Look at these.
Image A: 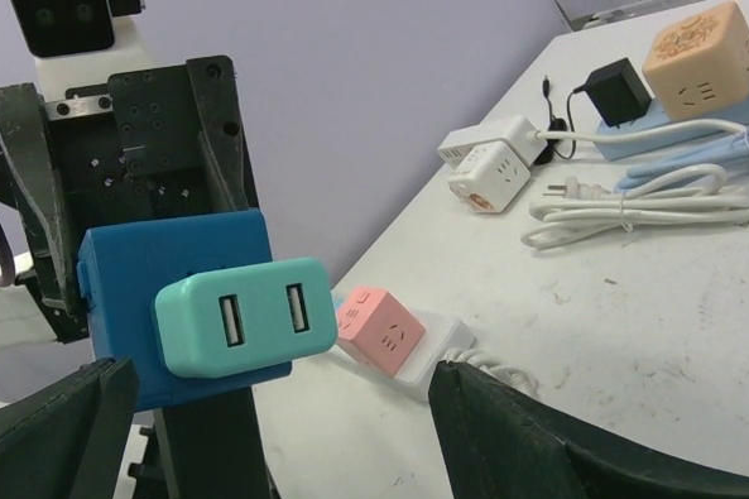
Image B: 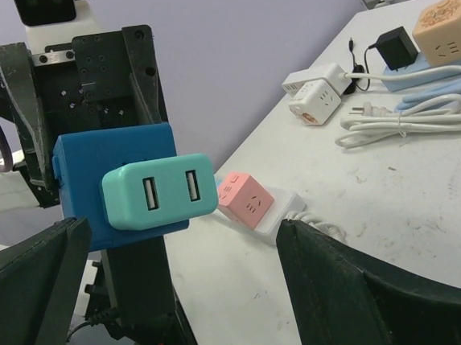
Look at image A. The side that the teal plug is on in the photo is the left.
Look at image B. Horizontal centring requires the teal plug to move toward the right.
